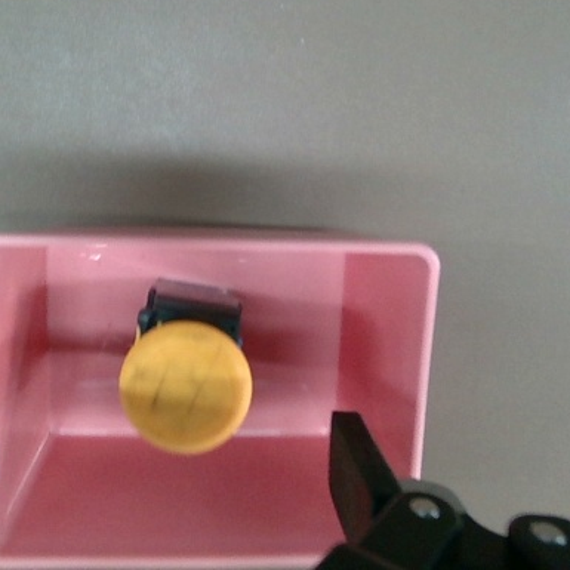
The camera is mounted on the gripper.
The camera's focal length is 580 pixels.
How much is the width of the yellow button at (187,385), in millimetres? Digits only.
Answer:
38
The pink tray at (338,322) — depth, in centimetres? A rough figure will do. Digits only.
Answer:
25
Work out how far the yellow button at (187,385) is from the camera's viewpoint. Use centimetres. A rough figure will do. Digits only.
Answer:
16
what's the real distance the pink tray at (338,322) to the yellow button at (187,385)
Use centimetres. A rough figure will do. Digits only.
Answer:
11
